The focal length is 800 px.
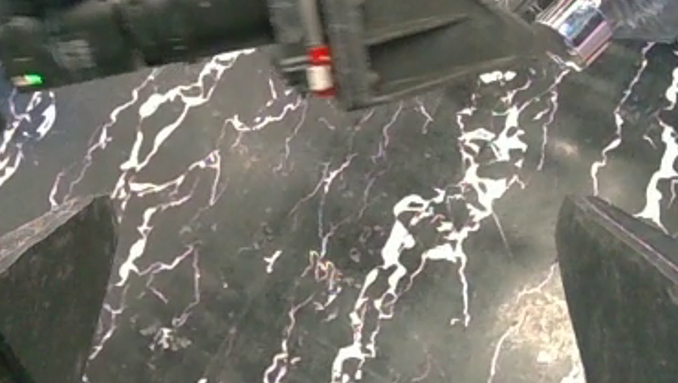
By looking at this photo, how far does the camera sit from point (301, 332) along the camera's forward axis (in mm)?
522

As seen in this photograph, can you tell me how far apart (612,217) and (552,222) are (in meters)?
0.390

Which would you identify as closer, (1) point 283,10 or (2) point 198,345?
(1) point 283,10

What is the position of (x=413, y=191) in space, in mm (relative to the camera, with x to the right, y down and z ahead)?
(49, -1, 533)

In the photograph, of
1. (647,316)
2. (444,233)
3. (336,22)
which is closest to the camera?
(647,316)

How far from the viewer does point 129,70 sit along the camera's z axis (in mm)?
308

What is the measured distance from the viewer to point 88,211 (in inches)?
5.37

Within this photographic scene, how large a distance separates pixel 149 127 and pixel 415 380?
269 millimetres

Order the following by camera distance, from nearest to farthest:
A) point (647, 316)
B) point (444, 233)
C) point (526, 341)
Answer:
point (647, 316) → point (526, 341) → point (444, 233)

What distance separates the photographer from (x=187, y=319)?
544 millimetres

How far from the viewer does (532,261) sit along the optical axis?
1.641ft

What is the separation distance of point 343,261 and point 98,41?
274mm

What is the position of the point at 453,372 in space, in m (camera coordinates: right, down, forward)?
(0.069, 0.108, 0.492)

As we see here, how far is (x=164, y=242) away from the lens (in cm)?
56.6

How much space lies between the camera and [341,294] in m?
0.523

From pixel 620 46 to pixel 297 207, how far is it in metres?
0.245

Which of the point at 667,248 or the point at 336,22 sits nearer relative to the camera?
the point at 667,248

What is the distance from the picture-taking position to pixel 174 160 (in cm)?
58.5

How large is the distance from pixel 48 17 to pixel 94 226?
0.168 meters

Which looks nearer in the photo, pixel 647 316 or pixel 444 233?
pixel 647 316

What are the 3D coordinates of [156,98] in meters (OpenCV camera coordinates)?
(-0.139, -0.072, 0.605)

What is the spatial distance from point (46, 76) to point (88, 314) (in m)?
0.186

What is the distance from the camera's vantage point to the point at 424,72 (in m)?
0.300
